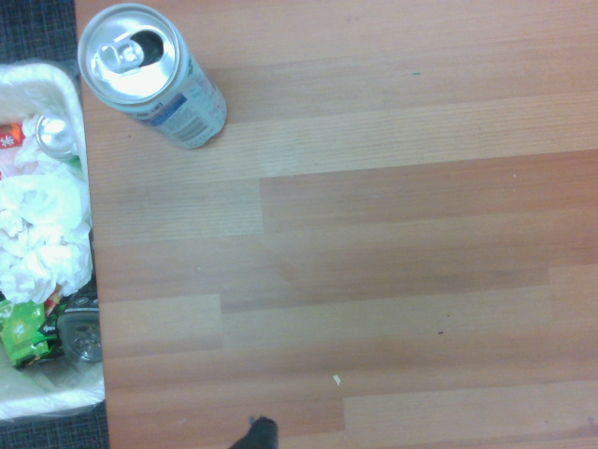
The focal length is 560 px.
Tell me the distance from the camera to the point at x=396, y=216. roughly 42.1 cm
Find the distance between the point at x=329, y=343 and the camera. roughly 41.9 cm
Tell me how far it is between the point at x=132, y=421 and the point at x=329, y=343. roughly 15.5 cm
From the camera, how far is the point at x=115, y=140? roughly 42.1 cm
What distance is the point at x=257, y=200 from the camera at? roughly 42.1 cm
